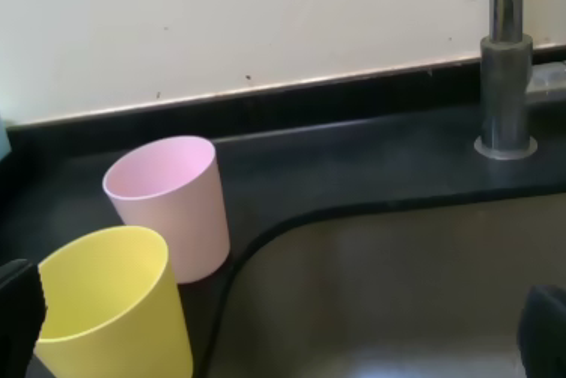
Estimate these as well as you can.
Compute the x-y correction (gripper frame, no approach) needed to point the gripper at the yellow cup located at <113, 341>. Round it.
Left: 8 cm, then down: 11 cm.
Align with the pink cup located at <178, 214>: left or right?
Left.
Along the gripper's forward direction, how far do the fingertips have left to the yellow cup located at <113, 341>? Round it.
~8 cm.
What lateral offset separates the faucet from the gripper's fingertips? Round it.
Right: 18 cm.
How deep is the faucet relative to the fingertips, in the gripper's pointing direction? Round it.
~28 cm.
Along the approach direction, how far is the pink cup located at <178, 214> past the fingertips? Round it.
~18 cm.
